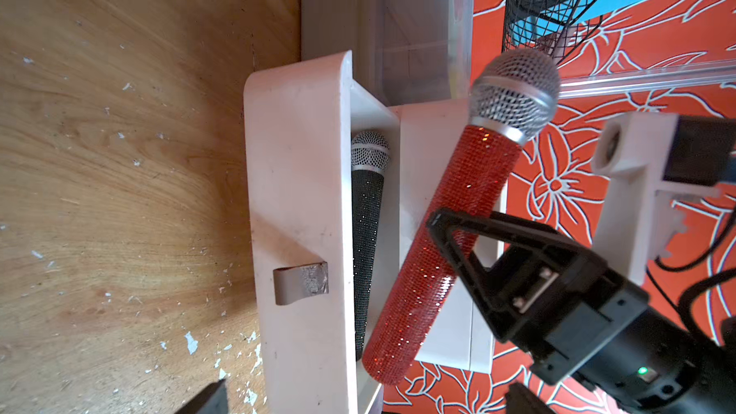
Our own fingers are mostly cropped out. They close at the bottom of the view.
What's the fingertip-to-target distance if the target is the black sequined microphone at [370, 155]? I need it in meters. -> 0.240 meters, roughly.
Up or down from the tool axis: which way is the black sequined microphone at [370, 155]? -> The gripper should go up.
